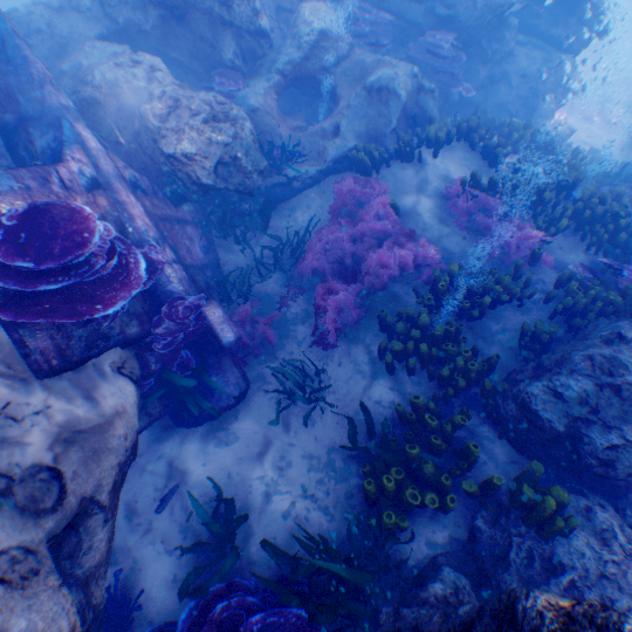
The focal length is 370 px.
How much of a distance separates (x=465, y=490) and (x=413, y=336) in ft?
7.51

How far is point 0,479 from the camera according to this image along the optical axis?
351 centimetres

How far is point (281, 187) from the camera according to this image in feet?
30.1

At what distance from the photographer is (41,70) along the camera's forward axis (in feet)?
20.3

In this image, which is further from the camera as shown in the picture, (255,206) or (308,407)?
(255,206)

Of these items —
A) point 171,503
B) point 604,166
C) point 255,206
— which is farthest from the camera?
point 604,166

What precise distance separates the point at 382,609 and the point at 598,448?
2982mm

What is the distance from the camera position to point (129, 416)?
490 cm

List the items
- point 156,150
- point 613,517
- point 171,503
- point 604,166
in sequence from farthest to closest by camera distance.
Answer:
1. point 604,166
2. point 156,150
3. point 171,503
4. point 613,517

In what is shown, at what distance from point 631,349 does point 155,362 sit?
6553 millimetres

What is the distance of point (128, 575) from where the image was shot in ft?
16.9

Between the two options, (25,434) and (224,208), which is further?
(224,208)

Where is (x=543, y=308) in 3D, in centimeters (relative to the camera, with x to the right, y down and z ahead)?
(419, -15, 677)

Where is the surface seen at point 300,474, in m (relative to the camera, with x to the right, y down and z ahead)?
(-0.22, 2.30, 5.56)

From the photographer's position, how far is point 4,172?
4.89 m

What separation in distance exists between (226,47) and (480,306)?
8408 millimetres

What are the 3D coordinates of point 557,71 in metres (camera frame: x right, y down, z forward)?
(8.33, -8.42, 12.35)

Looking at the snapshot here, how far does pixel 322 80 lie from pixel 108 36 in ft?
17.0

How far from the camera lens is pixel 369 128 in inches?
360

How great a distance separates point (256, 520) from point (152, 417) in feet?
7.68

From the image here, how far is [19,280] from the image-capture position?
4253 mm

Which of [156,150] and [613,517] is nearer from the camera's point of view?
[613,517]

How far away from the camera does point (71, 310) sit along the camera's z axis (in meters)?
4.48
